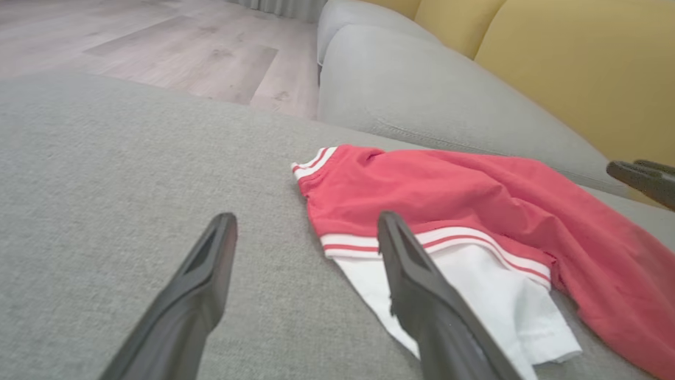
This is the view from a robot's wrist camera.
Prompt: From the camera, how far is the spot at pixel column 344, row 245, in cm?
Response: 22.1 cm.

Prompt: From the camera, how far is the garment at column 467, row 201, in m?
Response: 0.258 m.

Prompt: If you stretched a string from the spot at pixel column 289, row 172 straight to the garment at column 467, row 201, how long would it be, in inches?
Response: 5.3 in.

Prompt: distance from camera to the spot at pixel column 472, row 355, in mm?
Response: 66 mm.

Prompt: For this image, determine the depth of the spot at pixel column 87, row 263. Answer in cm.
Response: 17.1 cm.

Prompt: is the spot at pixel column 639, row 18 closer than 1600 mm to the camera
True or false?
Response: True.

